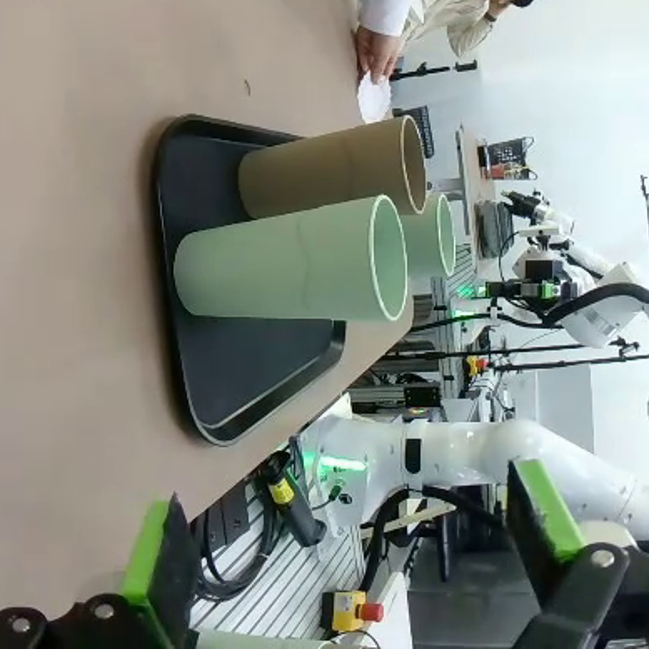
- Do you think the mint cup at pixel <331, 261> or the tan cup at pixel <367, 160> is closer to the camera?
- The mint cup.
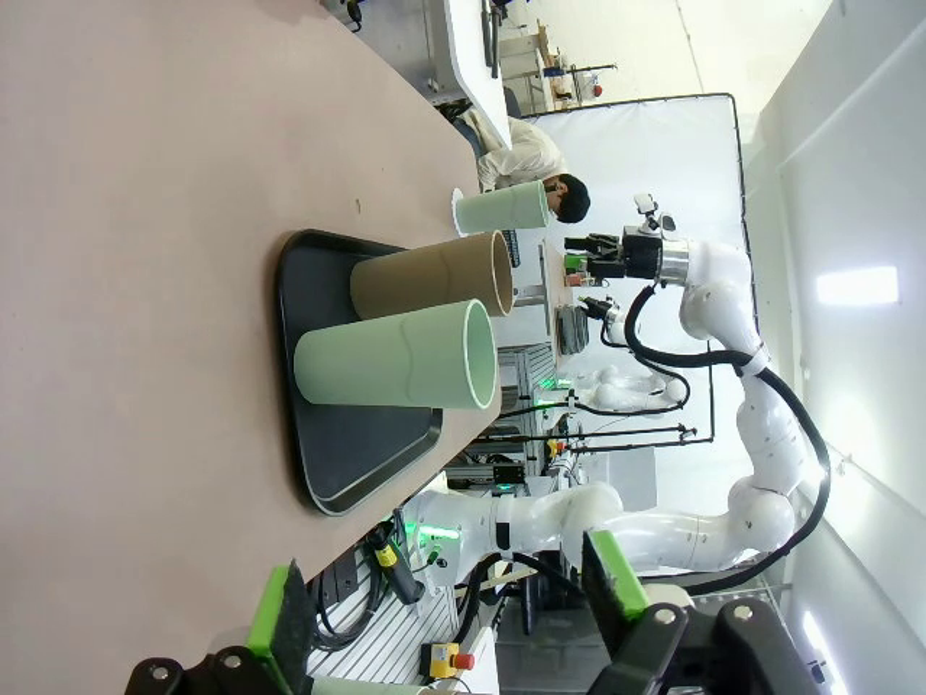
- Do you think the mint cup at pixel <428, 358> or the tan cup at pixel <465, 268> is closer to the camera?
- The mint cup.
